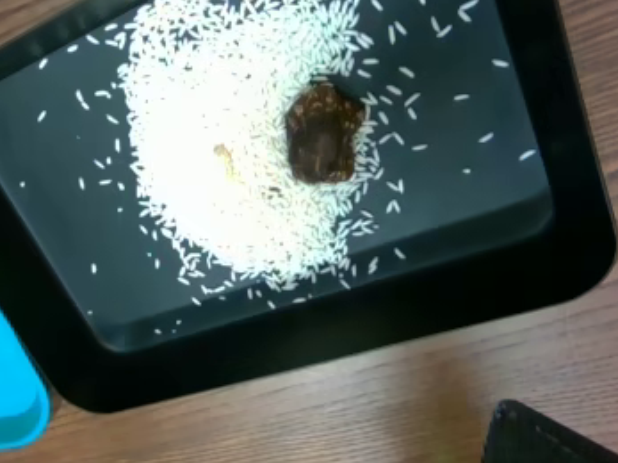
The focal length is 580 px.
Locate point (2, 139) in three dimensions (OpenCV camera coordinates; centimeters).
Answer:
(-15.6, -4.7, 27.2)

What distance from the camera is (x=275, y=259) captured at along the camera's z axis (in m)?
0.295

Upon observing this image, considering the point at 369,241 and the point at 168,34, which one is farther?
the point at 369,241

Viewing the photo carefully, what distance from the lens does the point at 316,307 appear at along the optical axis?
30.6cm

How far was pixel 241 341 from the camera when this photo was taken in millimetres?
310

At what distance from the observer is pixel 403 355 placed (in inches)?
12.65

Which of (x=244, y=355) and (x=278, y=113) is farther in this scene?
(x=244, y=355)

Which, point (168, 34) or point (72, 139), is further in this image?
point (72, 139)

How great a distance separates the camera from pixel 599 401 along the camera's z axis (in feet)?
1.073

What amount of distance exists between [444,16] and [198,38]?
0.101m

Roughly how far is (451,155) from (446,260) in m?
0.053

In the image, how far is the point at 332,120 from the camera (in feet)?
0.796

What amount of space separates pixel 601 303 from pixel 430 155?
112 millimetres

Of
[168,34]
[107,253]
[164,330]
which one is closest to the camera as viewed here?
[168,34]

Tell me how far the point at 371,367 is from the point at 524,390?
0.078 metres

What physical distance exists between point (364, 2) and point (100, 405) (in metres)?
0.241

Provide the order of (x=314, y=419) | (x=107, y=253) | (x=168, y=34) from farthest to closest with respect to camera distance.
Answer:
(x=314, y=419)
(x=107, y=253)
(x=168, y=34)

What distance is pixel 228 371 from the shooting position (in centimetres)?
29.9

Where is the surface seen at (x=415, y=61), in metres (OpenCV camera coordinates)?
(0.043, -0.071, 0.250)

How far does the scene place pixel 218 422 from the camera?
0.354 metres

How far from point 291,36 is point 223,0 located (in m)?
0.032

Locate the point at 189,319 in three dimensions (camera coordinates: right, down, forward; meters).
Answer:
(-0.067, 0.049, 0.317)

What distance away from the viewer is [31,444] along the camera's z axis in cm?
37.5
